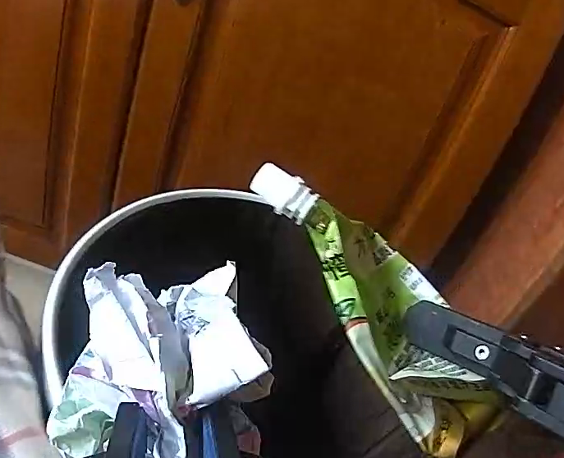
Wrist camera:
Question: Roughly how far is the spot at pixel (125, 141) from the spot at pixel (208, 178) in the actual scene?
Answer: 0.118 meters

Question: How far into the scene is the spot at pixel (125, 141), counting from the camera?
Answer: 0.622 meters

Question: I want to know how far the spot at pixel (466, 305) is from the spot at pixel (548, 186).
Answer: 0.210 meters

Question: Range to the spot at pixel (548, 186)?
Answer: 0.580 meters

Question: depth from camera for the spot at pixel (466, 305)
Answer: 0.692 meters

Question: Can you estimate how far the spot at pixel (354, 120) is from the spot at pixel (111, 83)?
Answer: 0.292 meters

